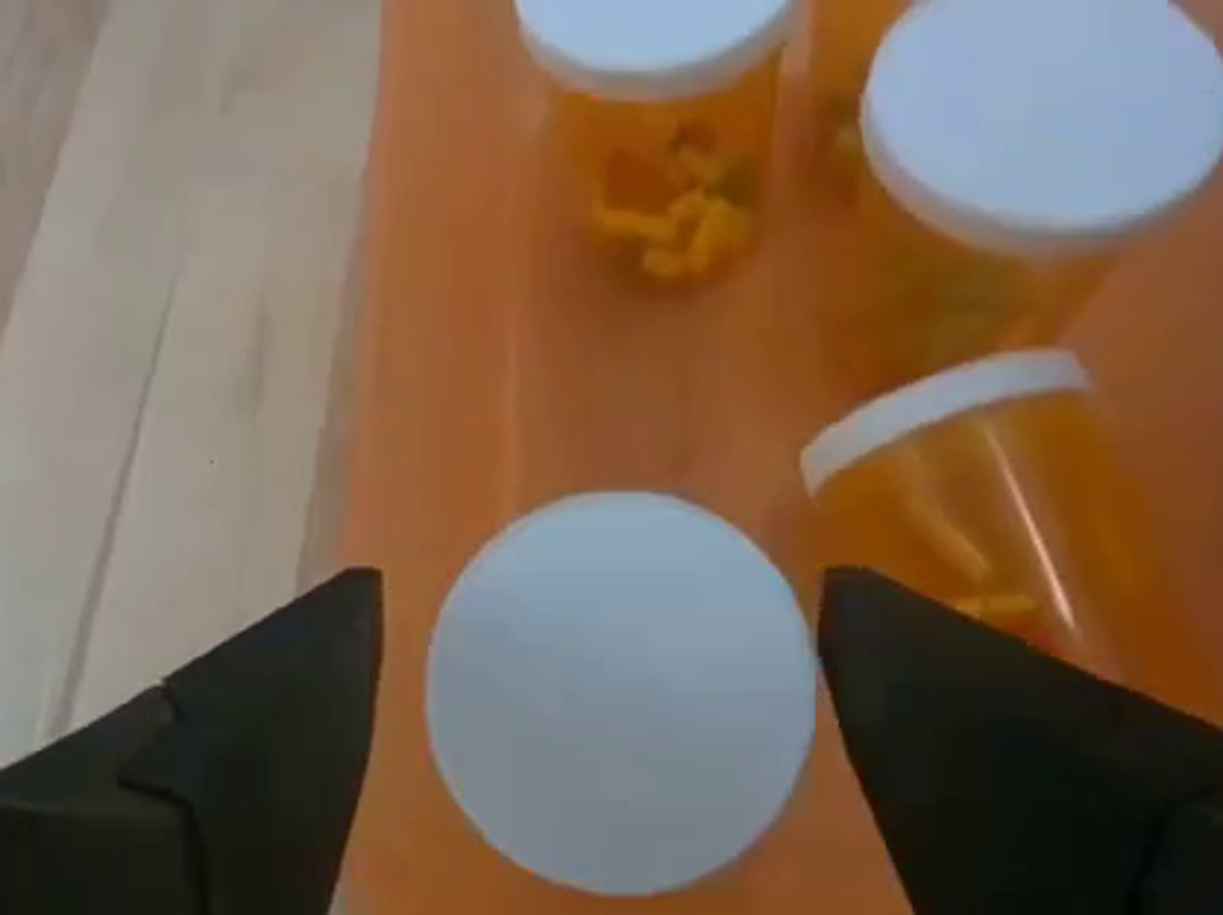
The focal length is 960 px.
Operator: From the pill bottle at (1048, 101), how far is the white cap at (623, 658)? Use millimetres.
Robot: 96 mm
Operator: From where the camera stands, is the white cap at (623, 658) or the pill bottle at (1048, 101) closer?
Robot: The white cap
Operator: check: width of the white cap at (623, 658) < 16 mm? Write 1 for yes and 0 for no.
Robot: 0
